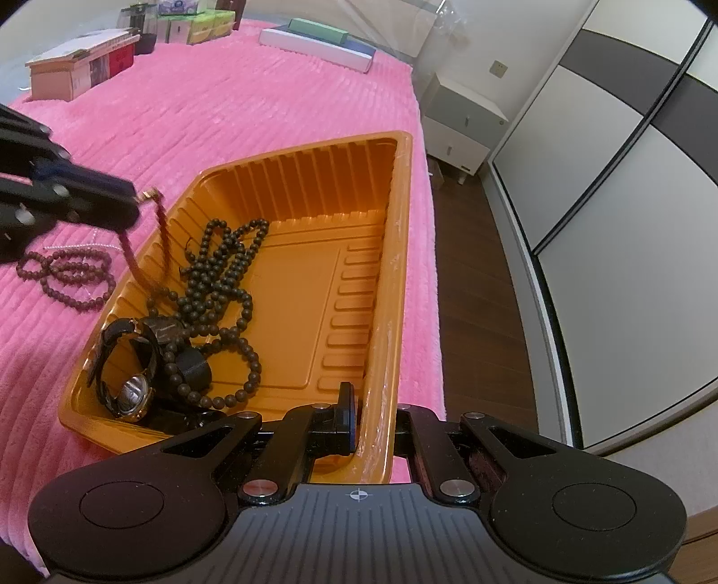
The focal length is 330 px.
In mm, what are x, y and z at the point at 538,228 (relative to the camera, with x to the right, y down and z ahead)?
(817, -367, 1333)

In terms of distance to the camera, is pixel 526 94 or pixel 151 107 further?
pixel 526 94

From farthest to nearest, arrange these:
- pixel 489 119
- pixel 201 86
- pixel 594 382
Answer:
pixel 489 119, pixel 594 382, pixel 201 86

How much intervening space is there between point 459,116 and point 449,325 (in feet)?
3.589

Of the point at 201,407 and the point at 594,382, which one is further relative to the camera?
the point at 594,382

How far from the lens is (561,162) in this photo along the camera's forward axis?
4.003ft

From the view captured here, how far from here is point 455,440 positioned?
0.083 m

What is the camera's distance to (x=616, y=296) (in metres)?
0.856

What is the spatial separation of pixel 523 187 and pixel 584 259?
0.621 metres

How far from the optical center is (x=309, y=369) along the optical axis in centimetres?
20.4

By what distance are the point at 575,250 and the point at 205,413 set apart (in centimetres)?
133.8

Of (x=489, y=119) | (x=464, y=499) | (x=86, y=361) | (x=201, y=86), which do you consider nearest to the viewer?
(x=464, y=499)

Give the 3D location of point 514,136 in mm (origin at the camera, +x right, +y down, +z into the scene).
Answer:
(919, -1012, 1623)

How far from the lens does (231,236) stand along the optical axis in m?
0.293

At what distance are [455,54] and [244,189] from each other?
5.967ft

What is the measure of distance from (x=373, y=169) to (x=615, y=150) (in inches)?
49.65

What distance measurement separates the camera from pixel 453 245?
1.391 metres

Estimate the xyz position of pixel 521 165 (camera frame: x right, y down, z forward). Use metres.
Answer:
(0.877, -0.776, 1.531)

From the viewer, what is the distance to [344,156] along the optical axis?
26.4cm

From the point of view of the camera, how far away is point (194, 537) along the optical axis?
1.51 inches

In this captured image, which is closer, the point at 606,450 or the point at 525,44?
the point at 606,450

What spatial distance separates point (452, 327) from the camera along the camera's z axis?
3.690 feet

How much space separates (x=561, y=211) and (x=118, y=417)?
152.1 cm
